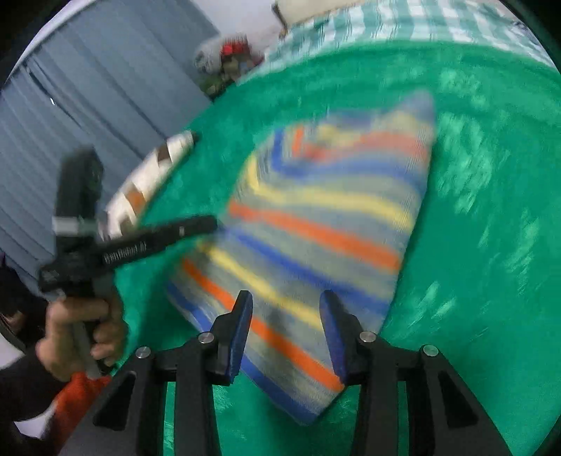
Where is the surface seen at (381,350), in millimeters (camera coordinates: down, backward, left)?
(38, -63, -34)

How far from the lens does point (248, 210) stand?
0.192 metres

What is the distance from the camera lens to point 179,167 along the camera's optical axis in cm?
46.5

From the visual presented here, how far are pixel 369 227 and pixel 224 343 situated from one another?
9.6 cm

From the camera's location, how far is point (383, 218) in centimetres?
11.5

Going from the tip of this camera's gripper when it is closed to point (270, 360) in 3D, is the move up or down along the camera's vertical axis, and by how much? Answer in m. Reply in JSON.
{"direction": "down", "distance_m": 0.032}

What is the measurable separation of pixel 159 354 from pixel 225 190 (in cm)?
22.5

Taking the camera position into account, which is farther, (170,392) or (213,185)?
(213,185)

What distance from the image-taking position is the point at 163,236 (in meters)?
0.153

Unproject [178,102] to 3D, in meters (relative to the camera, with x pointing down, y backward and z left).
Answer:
(-1.116, -1.342, 0.845)

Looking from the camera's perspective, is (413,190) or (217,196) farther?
(217,196)

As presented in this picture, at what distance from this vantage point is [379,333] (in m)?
0.100

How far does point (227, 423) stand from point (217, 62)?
2159 millimetres

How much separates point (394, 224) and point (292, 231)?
6.7 cm

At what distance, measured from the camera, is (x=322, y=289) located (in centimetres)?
11.9

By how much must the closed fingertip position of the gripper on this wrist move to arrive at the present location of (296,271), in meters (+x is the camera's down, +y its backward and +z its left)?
(-0.018, -0.003, -0.007)

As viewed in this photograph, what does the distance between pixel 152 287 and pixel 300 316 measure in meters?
0.213

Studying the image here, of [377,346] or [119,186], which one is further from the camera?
[119,186]

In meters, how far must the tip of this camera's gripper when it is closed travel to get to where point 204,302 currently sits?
0.065

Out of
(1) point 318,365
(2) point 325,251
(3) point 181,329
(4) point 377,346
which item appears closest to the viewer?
(4) point 377,346

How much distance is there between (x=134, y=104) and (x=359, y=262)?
1875 mm

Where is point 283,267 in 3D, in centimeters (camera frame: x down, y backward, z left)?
(1.7, -13.8, 0.0)

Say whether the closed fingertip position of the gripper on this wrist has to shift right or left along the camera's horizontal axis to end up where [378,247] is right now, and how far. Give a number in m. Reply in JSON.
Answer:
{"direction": "right", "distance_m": 0.052}

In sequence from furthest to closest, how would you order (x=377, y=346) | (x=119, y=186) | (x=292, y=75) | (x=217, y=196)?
(x=119, y=186) → (x=292, y=75) → (x=217, y=196) → (x=377, y=346)

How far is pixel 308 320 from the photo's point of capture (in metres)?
0.114

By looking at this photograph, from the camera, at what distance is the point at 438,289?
0.094 m

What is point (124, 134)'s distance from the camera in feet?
3.858
